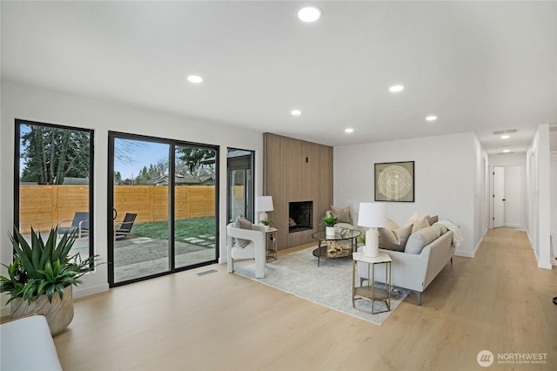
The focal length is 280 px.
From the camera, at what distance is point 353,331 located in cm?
269

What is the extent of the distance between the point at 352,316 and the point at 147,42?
3.22m

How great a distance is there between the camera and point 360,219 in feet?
10.8

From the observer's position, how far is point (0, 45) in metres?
2.23

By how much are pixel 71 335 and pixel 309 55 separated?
339 cm

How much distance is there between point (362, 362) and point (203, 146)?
12.9 ft

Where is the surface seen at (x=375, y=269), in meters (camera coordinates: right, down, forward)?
(1.26, 1.09, 3.59)

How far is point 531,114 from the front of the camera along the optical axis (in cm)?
415

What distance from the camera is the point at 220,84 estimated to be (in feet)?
9.98

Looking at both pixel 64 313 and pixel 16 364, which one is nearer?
pixel 16 364

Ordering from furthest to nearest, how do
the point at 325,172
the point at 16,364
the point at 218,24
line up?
the point at 325,172 → the point at 218,24 → the point at 16,364

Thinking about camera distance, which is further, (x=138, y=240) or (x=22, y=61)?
(x=138, y=240)

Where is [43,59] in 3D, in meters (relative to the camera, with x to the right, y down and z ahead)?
(-2.10, -1.12, 2.48)

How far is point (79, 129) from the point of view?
3574 millimetres

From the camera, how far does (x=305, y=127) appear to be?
5.26m

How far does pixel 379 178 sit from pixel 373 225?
12.9ft

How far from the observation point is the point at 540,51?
7.49ft

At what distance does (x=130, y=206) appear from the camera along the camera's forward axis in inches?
158

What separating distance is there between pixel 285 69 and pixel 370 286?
2.82 m

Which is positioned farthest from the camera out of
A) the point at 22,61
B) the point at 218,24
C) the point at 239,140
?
the point at 239,140

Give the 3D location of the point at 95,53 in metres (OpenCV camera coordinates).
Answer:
(-1.55, -1.12, 2.35)

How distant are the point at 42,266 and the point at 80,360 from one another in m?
1.05

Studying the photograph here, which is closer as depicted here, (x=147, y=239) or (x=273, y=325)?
(x=273, y=325)
